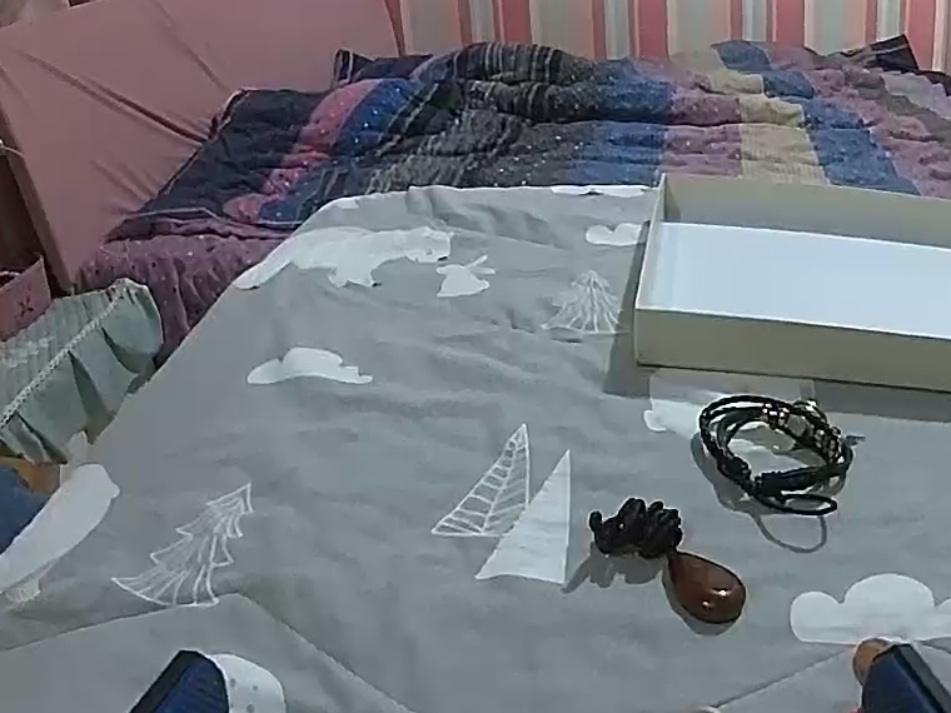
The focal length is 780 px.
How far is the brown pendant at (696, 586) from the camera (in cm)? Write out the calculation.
Actual span: about 3.4 cm
Endpoints: (664, 570), (742, 609)
Apparent span = sqrt((742 - 664)^2 + (609 - 570)^2) = 87 px
Distance = focal length * actual span / apparent span = 780 * 3.4 / 87 = 30.5 cm
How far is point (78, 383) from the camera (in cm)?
116.4
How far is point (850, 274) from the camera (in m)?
0.507
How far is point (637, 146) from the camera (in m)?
1.501
